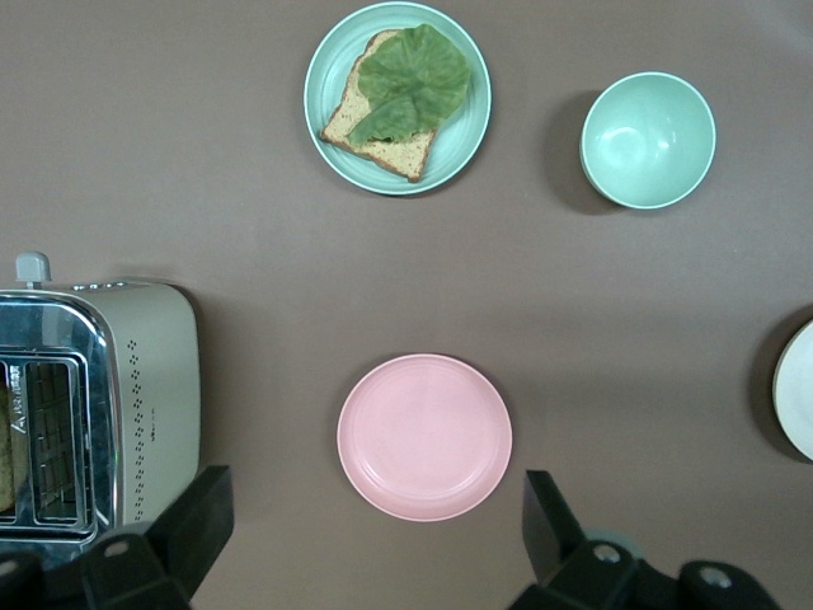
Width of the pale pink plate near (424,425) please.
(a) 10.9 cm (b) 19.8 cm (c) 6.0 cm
(b) 19.8 cm
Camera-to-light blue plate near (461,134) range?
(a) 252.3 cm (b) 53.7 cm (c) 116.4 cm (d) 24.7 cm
(b) 53.7 cm
